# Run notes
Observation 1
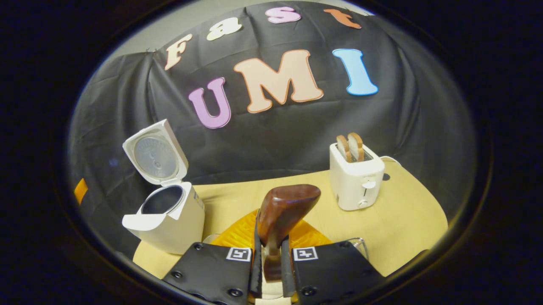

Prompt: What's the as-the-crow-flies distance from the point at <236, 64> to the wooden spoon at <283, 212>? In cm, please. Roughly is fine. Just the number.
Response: 75

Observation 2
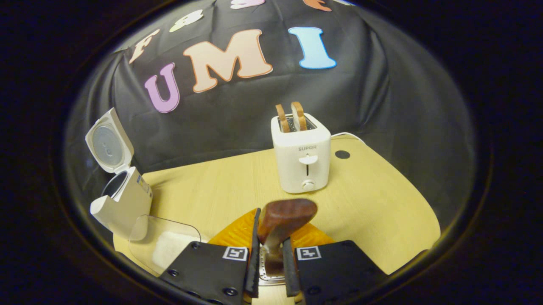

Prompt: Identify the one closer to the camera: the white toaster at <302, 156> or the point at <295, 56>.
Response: white toaster at <302, 156>

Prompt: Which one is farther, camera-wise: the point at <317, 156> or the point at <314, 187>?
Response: point at <314, 187>

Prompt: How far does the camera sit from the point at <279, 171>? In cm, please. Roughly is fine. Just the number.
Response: 31

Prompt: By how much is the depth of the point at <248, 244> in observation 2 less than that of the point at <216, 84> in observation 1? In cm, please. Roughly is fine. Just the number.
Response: 51

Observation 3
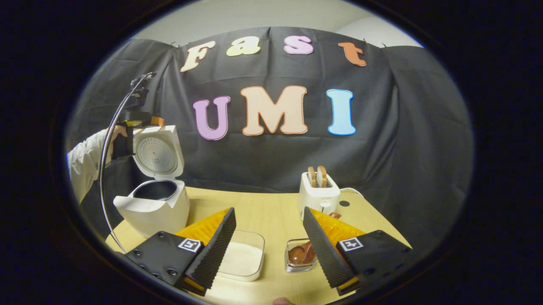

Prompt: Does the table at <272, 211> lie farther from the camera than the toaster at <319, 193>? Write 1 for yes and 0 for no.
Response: 1

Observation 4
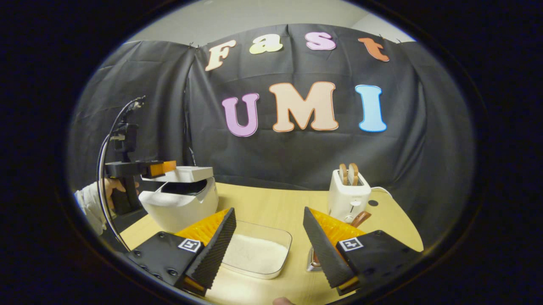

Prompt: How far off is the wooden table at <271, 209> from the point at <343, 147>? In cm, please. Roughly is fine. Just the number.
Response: 54

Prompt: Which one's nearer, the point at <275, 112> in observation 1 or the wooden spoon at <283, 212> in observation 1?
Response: wooden spoon at <283, 212> in observation 1

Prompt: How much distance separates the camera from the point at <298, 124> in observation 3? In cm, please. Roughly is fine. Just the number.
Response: 75

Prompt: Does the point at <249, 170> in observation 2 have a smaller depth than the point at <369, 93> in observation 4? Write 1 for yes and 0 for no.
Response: 1

